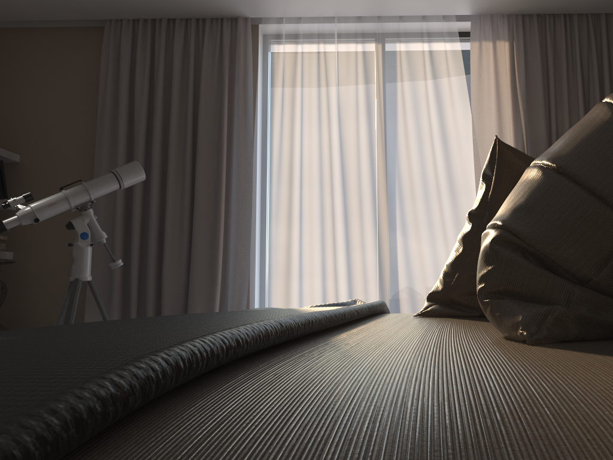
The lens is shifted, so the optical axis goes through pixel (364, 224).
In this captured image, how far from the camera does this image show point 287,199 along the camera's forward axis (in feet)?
11.2

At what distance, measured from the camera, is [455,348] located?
58cm

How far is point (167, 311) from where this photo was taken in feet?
10.4

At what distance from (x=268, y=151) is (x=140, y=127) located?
828mm

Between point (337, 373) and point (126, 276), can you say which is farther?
point (126, 276)

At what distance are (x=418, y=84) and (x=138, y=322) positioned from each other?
294 centimetres

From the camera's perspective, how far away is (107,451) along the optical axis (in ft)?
0.93

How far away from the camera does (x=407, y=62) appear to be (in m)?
3.57

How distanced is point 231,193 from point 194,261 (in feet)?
1.65

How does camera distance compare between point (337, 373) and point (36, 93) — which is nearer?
point (337, 373)

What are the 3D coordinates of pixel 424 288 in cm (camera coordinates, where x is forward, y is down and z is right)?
(336, 41, 38)

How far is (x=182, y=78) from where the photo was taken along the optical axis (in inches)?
139

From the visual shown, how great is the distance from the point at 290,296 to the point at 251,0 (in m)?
1.90

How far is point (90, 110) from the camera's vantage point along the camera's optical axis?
3581 millimetres

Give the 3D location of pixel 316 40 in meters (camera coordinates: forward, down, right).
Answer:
(3.57, -1.25, -0.32)

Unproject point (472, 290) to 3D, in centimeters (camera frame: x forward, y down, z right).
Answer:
(119, 15, 24)

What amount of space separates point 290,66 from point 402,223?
129cm

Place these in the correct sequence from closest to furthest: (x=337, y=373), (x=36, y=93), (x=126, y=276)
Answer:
1. (x=337, y=373)
2. (x=126, y=276)
3. (x=36, y=93)

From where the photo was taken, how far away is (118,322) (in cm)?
92

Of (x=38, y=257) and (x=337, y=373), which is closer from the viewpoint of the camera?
(x=337, y=373)

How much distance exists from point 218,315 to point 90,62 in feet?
10.8

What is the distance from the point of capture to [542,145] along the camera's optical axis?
3394mm

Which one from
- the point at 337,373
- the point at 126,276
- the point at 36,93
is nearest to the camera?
the point at 337,373
